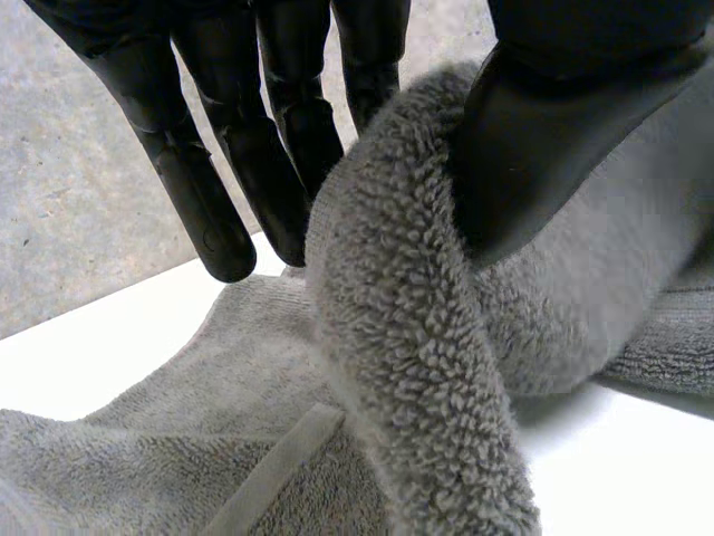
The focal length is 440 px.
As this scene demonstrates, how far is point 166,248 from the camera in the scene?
0.618 metres

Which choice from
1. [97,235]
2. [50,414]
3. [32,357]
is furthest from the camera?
[97,235]

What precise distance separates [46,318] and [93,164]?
204 millimetres

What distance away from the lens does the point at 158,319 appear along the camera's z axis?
1.480 ft

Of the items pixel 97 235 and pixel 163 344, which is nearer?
pixel 163 344

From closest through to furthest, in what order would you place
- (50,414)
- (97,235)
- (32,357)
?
1. (50,414)
2. (32,357)
3. (97,235)

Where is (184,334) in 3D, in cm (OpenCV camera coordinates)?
(-15.9, 5.7, 40.0)

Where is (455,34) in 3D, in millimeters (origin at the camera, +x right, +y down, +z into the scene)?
(189, -459, 840)

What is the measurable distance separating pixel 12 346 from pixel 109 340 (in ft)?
0.526

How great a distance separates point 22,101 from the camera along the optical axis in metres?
0.502

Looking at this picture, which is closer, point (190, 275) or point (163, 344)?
point (163, 344)

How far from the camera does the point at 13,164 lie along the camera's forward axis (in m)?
0.508

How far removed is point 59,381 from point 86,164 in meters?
0.297

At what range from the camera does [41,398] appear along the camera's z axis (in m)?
0.356

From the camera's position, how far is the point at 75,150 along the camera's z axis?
0.538 m

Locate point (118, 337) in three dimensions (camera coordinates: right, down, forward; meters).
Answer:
(-0.239, 0.066, 0.436)

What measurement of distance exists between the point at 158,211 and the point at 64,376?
11.12 inches

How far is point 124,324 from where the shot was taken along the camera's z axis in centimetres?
46.6

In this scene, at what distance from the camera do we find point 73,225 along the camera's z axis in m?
0.551

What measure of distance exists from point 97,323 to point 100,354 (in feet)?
0.331

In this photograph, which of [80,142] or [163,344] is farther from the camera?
[80,142]

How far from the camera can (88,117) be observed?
540 millimetres

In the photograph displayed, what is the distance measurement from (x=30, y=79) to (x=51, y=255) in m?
0.206
